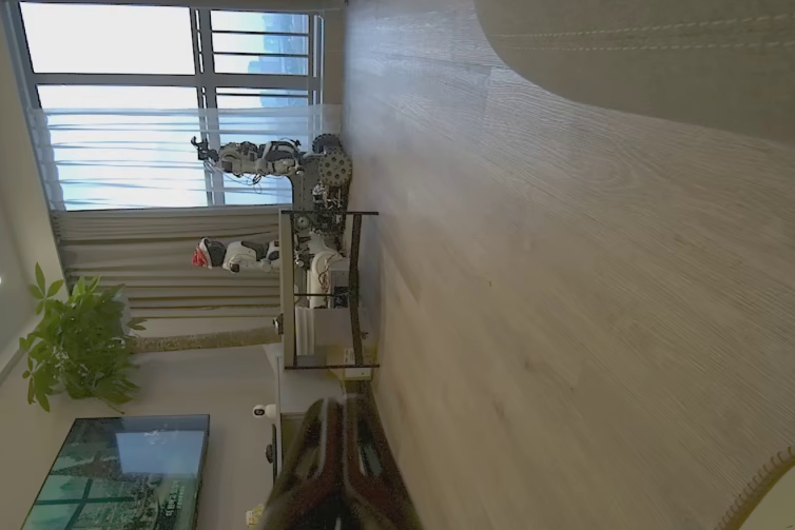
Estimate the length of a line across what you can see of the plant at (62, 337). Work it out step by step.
True size ≈ 74.2 cm
Edges: (23, 335), (129, 343)
Size in pixels = √((129 − 23)² + (343 − 335)²) = 106 px
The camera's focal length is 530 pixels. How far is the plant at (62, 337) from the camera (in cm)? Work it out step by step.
Depth = focal length × true size / size in pixels = 530 × 74.2 / 106 = 371.0 cm
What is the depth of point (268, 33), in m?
3.502
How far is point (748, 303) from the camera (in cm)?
53.5
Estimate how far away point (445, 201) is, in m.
1.496
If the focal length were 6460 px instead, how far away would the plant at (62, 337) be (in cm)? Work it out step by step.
Depth = focal length × true size / size in pixels = 6460 × 74.2 / 106 = 4522.0 cm
